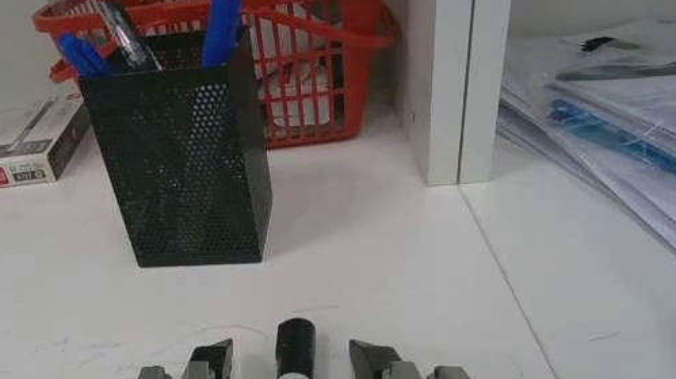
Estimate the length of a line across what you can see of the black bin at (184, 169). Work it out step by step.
Real span: about 12.3 cm
Endpoints: (159, 36), (202, 262)
Apparent span = sqrt((202 - 159)^2 + (262 - 36)^2) = 230 px
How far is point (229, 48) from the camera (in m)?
0.228
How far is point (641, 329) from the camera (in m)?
0.214
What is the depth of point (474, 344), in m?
0.219
